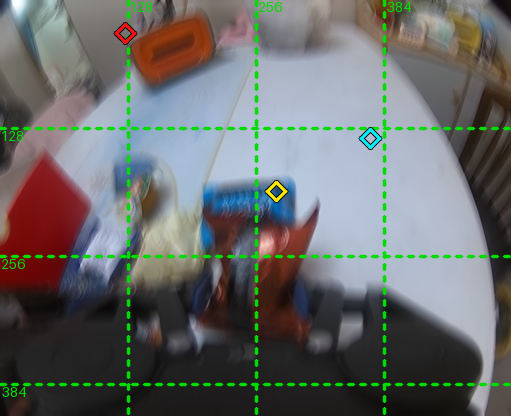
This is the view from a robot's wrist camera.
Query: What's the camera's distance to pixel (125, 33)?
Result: 28.2 inches.
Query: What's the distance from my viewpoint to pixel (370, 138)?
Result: 9.9 inches.
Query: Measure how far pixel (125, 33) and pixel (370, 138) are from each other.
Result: 43.9 inches.
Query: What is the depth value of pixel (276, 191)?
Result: 7.6 inches.
